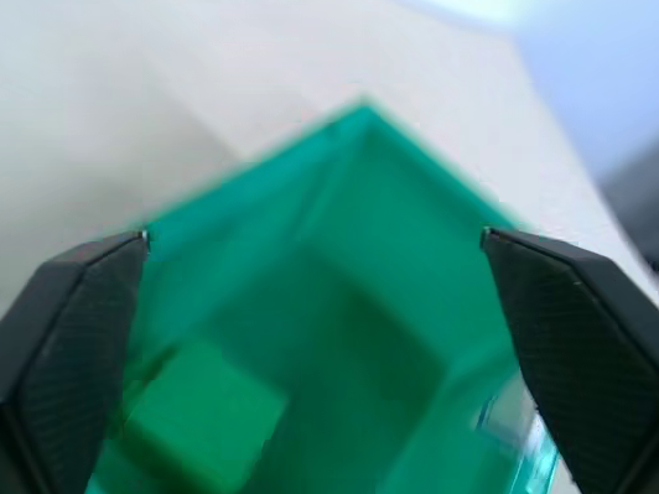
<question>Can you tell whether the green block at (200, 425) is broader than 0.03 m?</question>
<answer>yep</answer>
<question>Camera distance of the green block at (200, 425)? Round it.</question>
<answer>0.16 m</answer>
